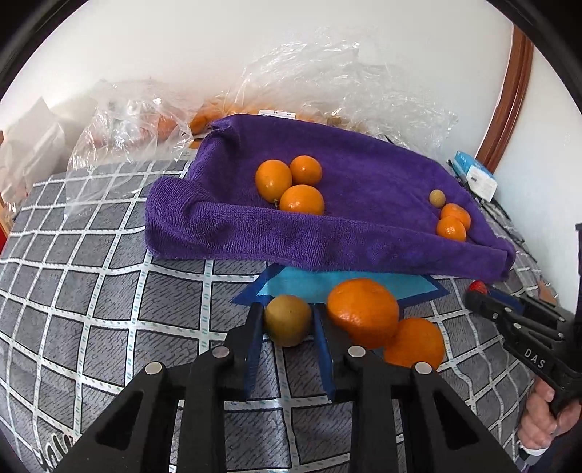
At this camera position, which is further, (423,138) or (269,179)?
(423,138)

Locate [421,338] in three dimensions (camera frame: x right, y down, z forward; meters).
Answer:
(0.073, 0.047, 0.100)

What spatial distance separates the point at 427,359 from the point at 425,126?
43.3cm

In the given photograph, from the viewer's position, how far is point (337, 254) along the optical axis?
14.5cm

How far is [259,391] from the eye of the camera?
95 mm

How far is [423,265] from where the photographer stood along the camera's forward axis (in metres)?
0.158

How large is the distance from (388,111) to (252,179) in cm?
30.9

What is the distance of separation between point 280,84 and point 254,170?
0.680 feet

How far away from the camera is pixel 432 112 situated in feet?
0.944

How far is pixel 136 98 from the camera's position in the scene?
196mm

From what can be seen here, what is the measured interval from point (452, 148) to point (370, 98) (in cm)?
32.4

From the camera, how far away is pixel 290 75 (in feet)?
0.930

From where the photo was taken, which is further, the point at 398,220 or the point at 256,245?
the point at 398,220

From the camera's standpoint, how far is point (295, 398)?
96mm

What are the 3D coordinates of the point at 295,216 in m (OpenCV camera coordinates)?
(0.005, -0.021, 0.130)

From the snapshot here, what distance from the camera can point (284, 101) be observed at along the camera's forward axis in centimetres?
30.3

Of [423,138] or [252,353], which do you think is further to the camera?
[423,138]

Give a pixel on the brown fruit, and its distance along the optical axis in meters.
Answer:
(287,319), 0.105 meters

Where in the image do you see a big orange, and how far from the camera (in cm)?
(361, 310), 10.1 cm

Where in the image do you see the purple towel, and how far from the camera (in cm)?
(346, 174), 24.4 cm
